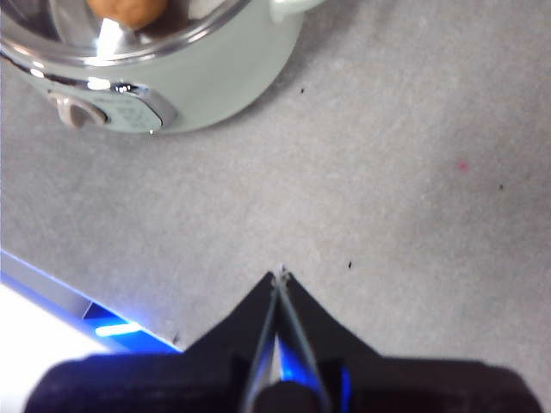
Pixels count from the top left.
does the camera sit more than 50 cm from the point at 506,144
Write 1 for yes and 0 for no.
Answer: 0
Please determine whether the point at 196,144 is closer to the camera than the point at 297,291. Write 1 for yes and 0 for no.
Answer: 0
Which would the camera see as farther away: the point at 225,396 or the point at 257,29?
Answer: the point at 257,29
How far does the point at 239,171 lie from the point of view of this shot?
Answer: 36.1 cm
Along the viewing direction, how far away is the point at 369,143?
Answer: 35.9 cm
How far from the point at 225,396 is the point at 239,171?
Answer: 31.5 cm
